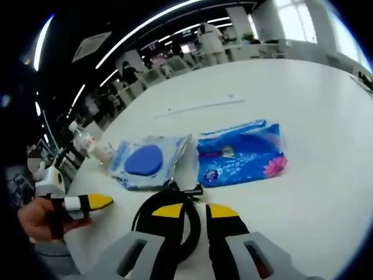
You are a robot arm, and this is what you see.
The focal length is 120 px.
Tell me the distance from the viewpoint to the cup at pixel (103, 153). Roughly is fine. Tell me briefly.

Estimated at 26 cm.

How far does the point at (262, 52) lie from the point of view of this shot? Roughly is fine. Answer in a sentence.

I'd say 184 cm.

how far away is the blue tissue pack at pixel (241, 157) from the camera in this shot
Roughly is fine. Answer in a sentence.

The depth is 16 cm.

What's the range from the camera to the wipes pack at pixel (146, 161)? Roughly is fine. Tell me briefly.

23 cm, roughly.

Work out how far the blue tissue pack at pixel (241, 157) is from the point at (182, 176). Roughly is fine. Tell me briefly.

approx 10 cm

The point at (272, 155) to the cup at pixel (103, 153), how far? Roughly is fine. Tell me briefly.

Just about 36 cm.

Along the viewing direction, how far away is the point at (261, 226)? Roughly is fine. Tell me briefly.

Roughly 10 cm.

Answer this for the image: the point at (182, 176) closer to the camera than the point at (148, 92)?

yes

